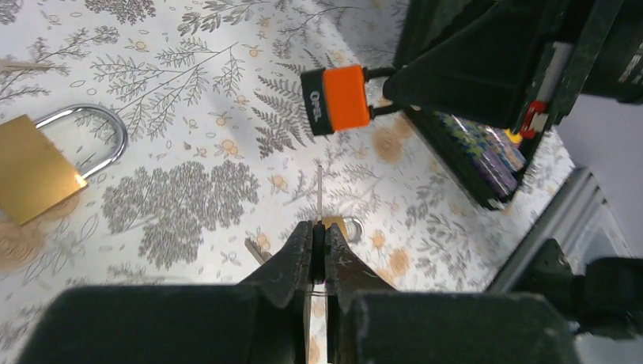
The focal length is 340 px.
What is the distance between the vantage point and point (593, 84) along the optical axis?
0.581 feet

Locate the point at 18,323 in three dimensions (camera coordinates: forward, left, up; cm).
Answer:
(23.3, 21.1, -9.8)

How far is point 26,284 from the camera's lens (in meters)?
0.239

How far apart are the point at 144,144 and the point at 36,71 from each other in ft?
0.310

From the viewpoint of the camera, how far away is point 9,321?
23.2 centimetres

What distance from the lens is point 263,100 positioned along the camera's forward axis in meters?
0.357

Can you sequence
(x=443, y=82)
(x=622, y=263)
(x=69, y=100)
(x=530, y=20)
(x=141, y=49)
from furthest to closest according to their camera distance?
(x=622, y=263) > (x=141, y=49) > (x=69, y=100) > (x=443, y=82) > (x=530, y=20)

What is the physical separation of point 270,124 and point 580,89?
10.28 inches

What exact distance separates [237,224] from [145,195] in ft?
0.270

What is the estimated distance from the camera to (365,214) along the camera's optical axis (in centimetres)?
38.7

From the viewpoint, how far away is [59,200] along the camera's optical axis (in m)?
0.248

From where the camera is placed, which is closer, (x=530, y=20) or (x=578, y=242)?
(x=530, y=20)

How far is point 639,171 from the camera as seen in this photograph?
1.951ft

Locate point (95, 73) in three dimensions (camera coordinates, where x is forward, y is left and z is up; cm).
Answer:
(28.9, 19.3, 9.2)

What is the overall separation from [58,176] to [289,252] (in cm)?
23.4

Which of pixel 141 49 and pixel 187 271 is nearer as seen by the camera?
pixel 187 271

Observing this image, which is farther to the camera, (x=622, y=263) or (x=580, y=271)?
(x=580, y=271)

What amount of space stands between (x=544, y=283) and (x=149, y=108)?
527mm

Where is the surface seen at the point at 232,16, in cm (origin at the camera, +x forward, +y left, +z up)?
(36.0, 9.4, 17.5)

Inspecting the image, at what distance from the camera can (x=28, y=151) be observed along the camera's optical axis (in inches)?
9.60

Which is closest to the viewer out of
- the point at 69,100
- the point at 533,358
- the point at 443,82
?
the point at 533,358

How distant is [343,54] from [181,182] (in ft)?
0.814

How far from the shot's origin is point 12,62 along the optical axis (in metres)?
0.263
